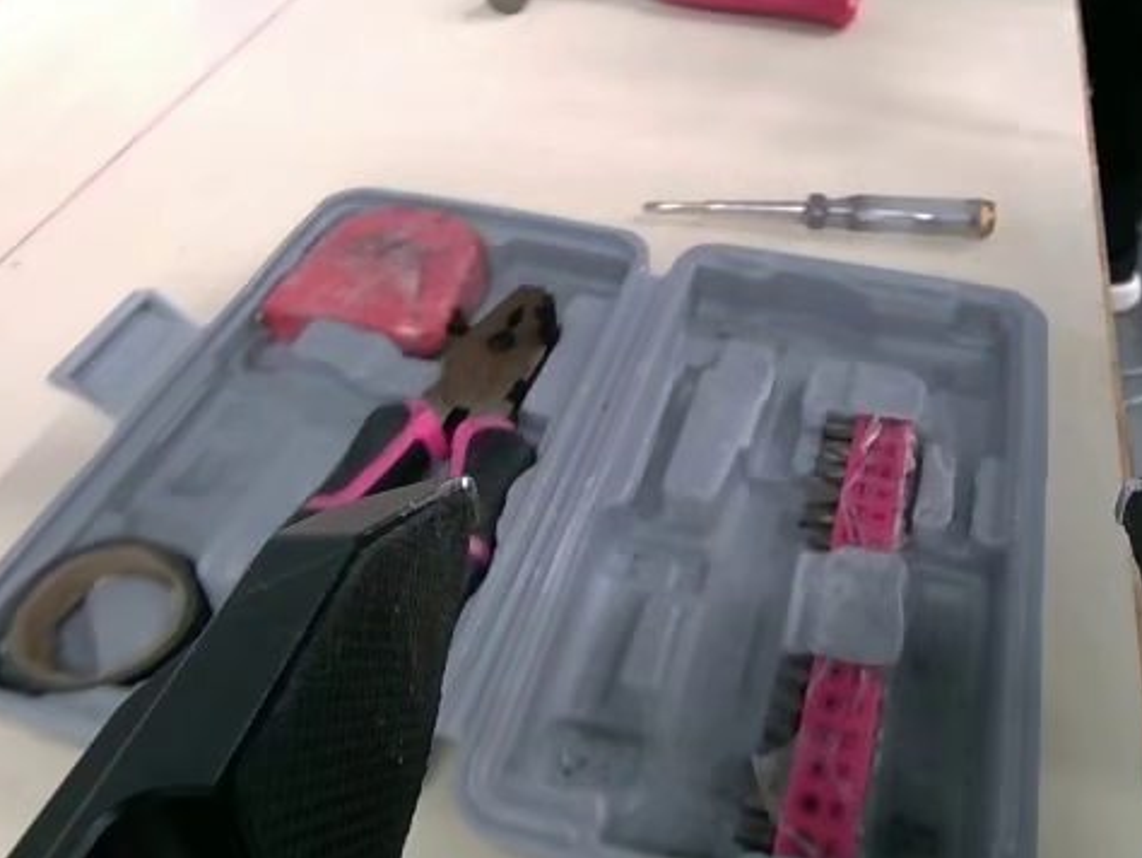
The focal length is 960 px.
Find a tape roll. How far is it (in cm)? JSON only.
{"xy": [27, 654], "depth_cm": 22.3}
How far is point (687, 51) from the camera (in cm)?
43.9
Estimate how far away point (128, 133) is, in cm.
39.6
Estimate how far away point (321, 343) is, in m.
0.288
